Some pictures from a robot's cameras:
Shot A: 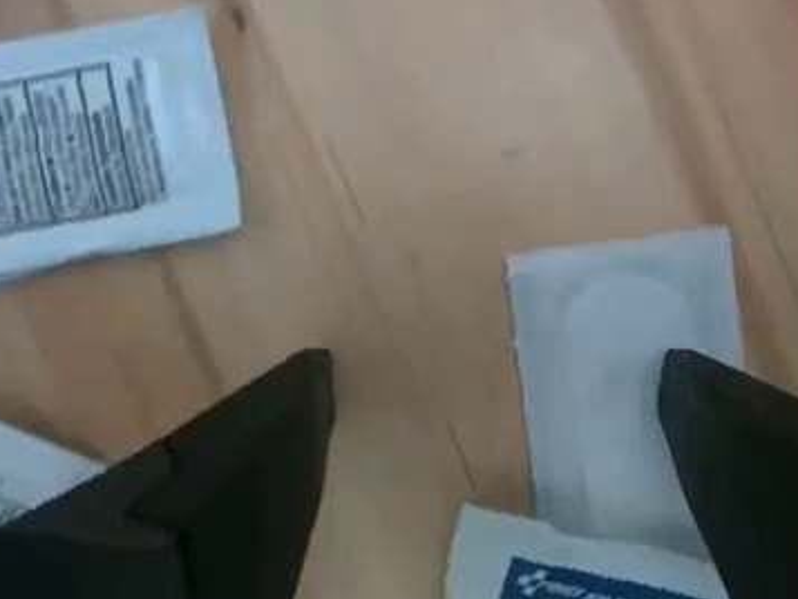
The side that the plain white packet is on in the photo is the left.
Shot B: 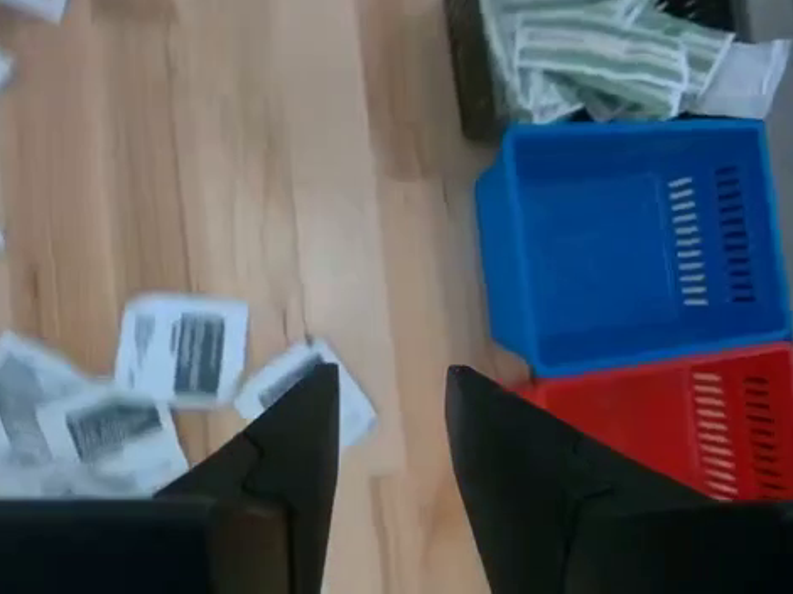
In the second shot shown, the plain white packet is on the right.
